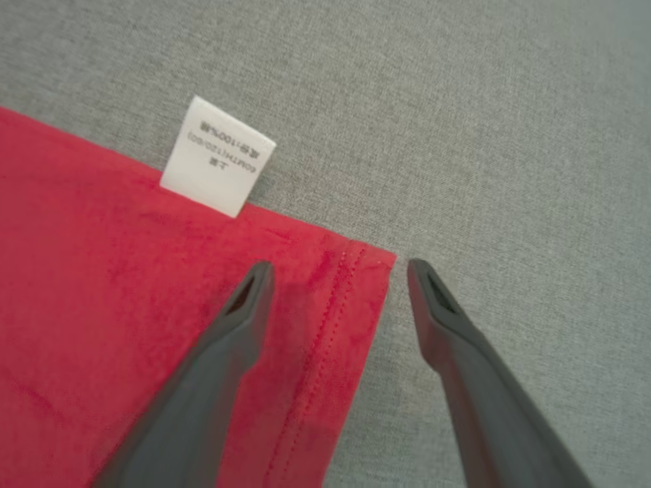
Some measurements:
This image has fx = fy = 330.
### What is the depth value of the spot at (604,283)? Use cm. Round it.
Roughly 17 cm.

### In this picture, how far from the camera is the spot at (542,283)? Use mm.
It's about 158 mm away.

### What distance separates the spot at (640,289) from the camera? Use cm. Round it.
Depth: 18 cm.

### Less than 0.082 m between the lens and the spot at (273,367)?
no

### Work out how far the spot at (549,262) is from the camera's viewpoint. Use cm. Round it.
That's 16 cm.

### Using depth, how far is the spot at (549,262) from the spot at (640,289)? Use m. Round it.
Somewhere around 0.07 m.

